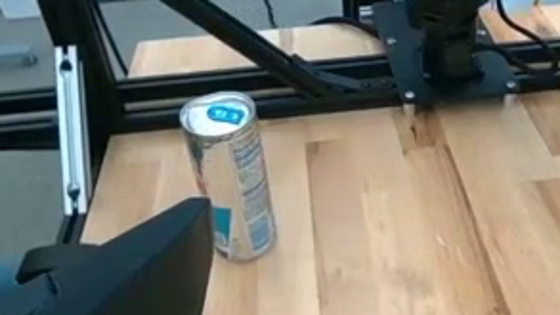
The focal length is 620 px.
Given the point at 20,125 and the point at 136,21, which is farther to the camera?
the point at 136,21

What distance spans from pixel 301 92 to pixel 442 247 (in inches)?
8.71

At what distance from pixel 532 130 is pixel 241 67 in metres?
0.313

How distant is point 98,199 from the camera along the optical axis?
0.584 meters

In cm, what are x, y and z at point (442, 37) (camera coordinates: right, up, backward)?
(16.4, 12.1, -60.0)

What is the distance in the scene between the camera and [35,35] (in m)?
2.513

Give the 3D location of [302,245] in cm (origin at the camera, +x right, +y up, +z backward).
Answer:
(2.0, -7.1, -51.4)

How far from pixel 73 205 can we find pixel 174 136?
0.395 feet

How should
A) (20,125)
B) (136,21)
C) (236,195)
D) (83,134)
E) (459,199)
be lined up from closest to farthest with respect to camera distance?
(236,195) < (459,199) < (83,134) < (20,125) < (136,21)

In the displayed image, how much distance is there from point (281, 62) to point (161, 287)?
1.725ft

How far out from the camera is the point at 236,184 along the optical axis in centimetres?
45.2

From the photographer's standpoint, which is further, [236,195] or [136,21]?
[136,21]

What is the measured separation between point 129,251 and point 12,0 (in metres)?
2.813

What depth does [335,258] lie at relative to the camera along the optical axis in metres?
0.500

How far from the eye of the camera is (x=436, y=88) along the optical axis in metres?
0.615

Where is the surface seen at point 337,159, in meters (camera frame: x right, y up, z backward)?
(0.056, -0.001, -0.586)

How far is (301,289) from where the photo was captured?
48.2 cm

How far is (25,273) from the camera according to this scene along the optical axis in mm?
513

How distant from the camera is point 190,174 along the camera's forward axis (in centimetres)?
59.4

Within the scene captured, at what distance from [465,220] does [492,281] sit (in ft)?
0.208

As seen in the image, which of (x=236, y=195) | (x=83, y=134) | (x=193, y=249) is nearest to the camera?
(x=193, y=249)

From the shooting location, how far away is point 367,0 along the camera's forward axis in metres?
1.033

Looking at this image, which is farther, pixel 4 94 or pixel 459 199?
pixel 4 94
